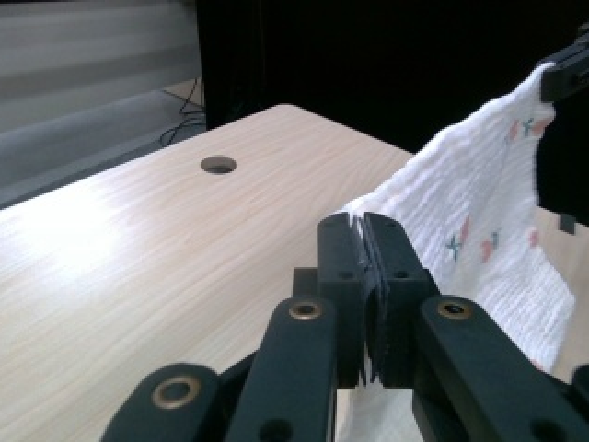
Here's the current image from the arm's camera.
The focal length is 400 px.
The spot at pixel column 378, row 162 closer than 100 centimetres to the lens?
yes
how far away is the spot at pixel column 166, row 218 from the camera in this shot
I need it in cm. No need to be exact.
46 centimetres
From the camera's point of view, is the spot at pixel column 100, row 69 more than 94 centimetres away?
yes
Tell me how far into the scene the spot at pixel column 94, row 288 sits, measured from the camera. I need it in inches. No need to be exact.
15 inches
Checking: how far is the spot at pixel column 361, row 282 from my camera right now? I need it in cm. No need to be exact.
8 centimetres
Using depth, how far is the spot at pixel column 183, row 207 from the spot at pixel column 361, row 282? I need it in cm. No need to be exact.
43 centimetres
